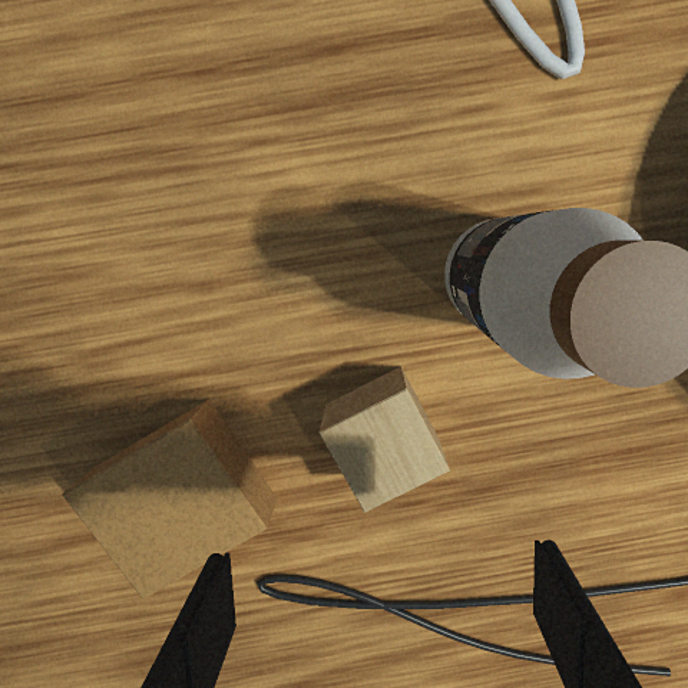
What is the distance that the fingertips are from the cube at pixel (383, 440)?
about 7 cm
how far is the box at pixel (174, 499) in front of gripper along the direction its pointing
about 8 cm
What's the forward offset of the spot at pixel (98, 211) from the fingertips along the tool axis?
about 11 cm
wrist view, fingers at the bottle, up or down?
up
